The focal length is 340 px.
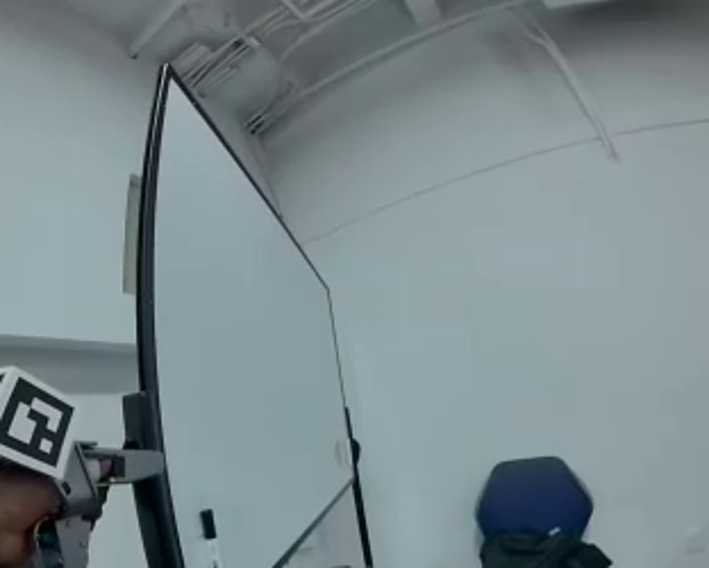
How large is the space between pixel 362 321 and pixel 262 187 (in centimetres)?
115.2

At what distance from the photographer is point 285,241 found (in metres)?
1.15

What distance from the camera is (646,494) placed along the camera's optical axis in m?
0.97

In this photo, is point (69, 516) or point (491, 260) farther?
point (491, 260)

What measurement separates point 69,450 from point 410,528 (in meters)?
1.64

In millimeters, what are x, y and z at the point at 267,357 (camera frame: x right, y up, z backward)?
(-198, -160, -749)

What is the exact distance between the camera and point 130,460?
259 millimetres

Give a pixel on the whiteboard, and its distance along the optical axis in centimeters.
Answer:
(237, 362), 60.0 centimeters

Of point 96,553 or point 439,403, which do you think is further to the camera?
point 439,403

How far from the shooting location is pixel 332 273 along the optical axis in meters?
1.97

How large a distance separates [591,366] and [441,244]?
0.89m

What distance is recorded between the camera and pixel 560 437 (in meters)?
1.21

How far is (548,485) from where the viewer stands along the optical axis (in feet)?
3.48

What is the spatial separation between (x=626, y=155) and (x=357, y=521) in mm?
2162

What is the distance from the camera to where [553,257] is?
1446 millimetres

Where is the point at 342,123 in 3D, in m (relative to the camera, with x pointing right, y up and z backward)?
(-0.078, 1.022, -2.230)

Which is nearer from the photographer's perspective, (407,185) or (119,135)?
(119,135)

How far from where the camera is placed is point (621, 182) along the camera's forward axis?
1.39 metres
